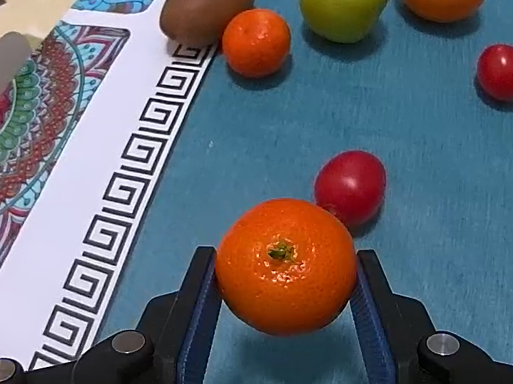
Splitting the photo down the middle, which half would be safe to throw away if the red tomato at pixel x=351, y=184 is needed, right or left?
Answer: Left.
Subtracting the camera distance of the red tomato at pixel x=351, y=184 from that of the tangerine at pixel x=287, y=261, is the result positive or negative?
Answer: Negative.
